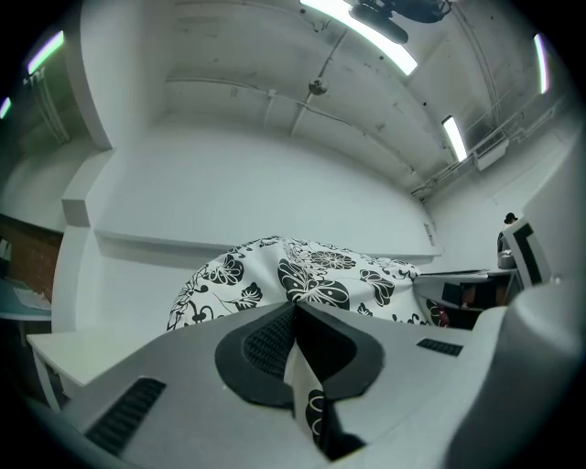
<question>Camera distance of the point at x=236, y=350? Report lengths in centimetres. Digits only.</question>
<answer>4.7</answer>
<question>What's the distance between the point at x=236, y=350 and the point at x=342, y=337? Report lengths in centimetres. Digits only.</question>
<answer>5.1</answer>
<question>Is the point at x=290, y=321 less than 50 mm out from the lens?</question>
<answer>no</answer>
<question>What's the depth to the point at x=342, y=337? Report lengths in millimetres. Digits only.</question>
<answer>59</answer>
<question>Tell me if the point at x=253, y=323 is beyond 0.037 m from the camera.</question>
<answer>yes</answer>
